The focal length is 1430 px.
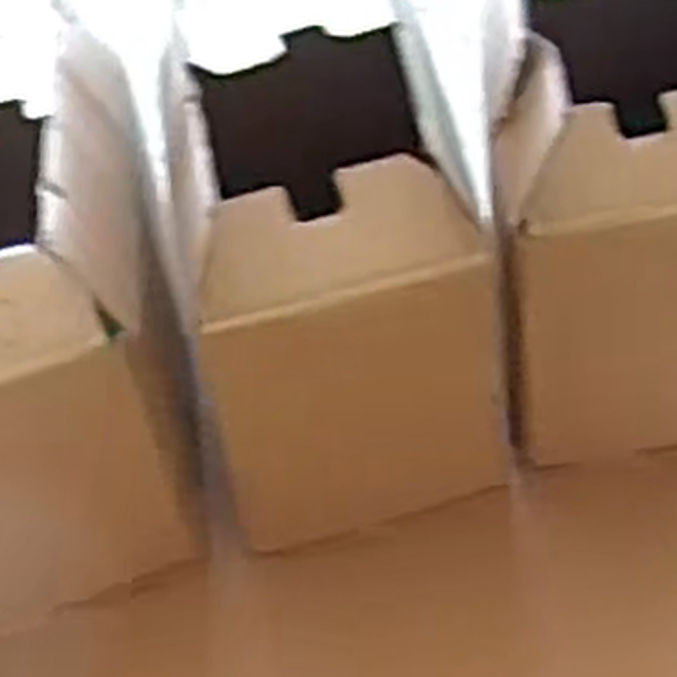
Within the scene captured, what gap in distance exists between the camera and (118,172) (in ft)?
2.081

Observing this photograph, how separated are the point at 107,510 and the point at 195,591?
0.080m

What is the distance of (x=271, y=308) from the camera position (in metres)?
0.601

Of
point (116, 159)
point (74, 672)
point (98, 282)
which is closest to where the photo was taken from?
point (98, 282)

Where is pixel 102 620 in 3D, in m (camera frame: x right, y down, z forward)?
(-0.115, 0.137, 0.704)

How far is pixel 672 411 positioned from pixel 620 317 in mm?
81

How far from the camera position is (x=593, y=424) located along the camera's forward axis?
69.0 centimetres

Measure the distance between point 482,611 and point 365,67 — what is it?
0.884ft

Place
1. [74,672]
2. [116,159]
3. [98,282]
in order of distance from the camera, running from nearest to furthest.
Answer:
1. [98,282]
2. [116,159]
3. [74,672]

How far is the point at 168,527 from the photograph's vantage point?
0.660 metres

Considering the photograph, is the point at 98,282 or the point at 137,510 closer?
the point at 98,282

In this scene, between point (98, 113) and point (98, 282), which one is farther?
point (98, 113)

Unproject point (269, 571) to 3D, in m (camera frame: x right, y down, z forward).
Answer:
(-0.034, 0.113, 0.704)

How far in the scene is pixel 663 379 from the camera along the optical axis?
67.9cm

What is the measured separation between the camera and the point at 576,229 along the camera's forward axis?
1.923ft

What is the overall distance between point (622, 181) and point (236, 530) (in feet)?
0.834

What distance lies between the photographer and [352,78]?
2.217 ft

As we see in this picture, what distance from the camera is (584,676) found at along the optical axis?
2.322 feet

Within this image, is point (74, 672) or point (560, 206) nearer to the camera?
point (560, 206)

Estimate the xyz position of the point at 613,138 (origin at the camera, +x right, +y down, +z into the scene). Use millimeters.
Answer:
(118, -86, 611)

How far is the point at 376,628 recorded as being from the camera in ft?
2.323

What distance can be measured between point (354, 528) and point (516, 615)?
0.289 ft

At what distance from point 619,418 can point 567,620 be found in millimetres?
102
